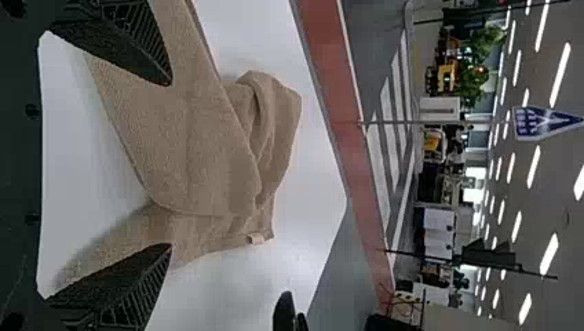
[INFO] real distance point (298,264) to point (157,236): 0.38 m
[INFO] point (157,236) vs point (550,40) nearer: point (157,236)
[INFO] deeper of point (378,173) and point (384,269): point (384,269)
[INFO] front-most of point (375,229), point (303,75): point (303,75)
